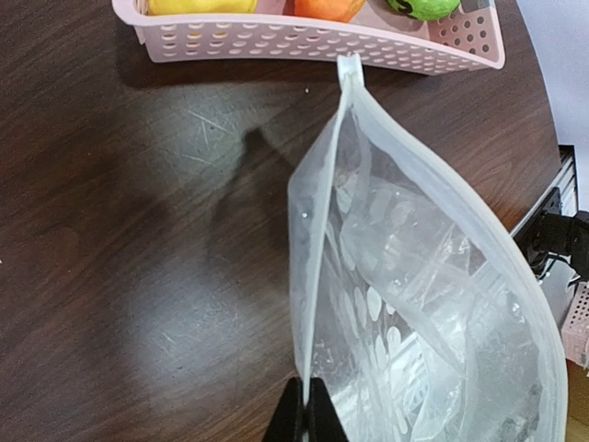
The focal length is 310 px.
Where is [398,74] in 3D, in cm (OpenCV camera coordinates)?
(9.3, -15.0, 26.2)

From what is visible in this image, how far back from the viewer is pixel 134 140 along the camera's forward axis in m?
0.189

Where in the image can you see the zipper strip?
[317,230]

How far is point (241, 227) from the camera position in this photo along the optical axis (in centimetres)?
23.1

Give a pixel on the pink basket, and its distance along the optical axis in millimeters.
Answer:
(304,40), 171 millimeters

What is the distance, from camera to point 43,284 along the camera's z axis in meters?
0.175

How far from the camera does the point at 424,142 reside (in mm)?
286

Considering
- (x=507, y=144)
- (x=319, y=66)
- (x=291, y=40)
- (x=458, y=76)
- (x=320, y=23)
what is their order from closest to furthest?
(x=320, y=23) → (x=291, y=40) → (x=319, y=66) → (x=458, y=76) → (x=507, y=144)

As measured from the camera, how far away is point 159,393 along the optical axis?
0.225 meters

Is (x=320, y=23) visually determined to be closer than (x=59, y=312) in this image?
Yes

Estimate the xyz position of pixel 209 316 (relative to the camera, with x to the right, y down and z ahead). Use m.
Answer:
(-0.074, 0.068, 0.232)

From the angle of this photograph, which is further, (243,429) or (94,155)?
(243,429)

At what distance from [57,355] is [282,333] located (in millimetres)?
199

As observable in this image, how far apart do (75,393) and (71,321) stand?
0.073 m

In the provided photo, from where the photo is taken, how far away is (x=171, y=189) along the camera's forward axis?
206 millimetres

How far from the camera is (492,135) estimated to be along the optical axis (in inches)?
13.05

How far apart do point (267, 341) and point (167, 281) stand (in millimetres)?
100

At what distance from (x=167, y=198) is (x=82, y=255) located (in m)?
0.078

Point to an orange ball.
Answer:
[327, 6]

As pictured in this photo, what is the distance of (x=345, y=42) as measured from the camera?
17.9cm
